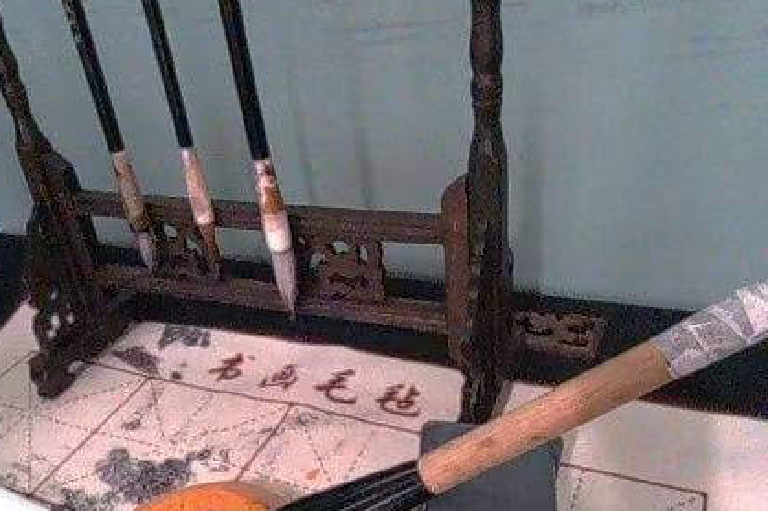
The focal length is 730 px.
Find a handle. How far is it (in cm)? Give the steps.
Location: (754, 313)
Endpoints: (596, 368), (615, 407)
Size in the image = sqrt((615 - 596)^2 + (407 - 368)^2) = 43 px
Real size: about 1.2 cm
Depth = focal length * real size / size in the image = 730 * 1.2 / 43 = 20.4 cm
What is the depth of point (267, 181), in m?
0.324
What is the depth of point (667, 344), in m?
0.198
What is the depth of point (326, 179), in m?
0.481
